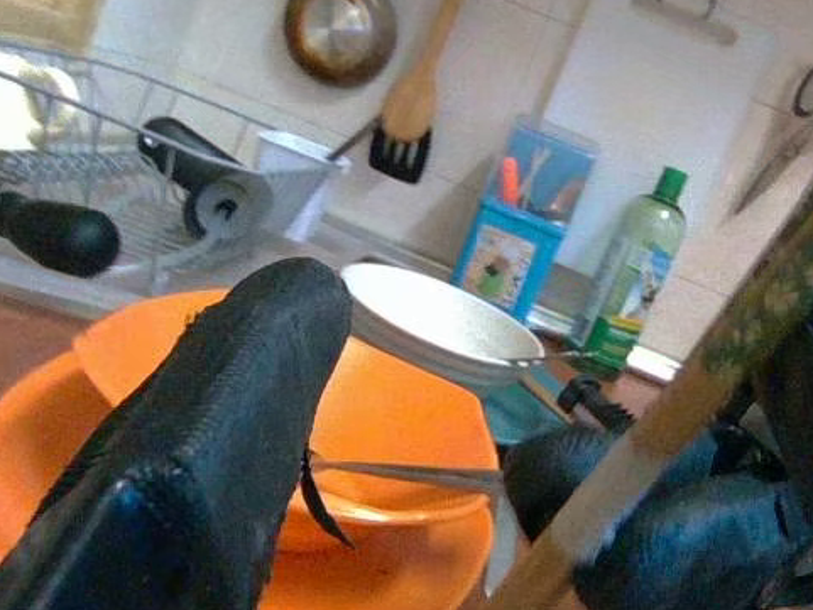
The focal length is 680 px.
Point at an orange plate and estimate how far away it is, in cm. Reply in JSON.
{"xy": [406, 577], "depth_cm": 29.6}
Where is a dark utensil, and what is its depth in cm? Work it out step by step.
Location: (73, 239)
Endpoints: (42, 264), (59, 202)
Size in pixels = sqrt((59 - 42)**2 + (264 - 202)**2) = 64 px
Actual size ~ 3.9 cm
Distance = focal length * actual size / size in pixels = 680 * 3.9 / 64 = 41.4 cm
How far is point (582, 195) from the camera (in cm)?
76.6
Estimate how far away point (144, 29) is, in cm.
78.8
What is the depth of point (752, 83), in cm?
78.1
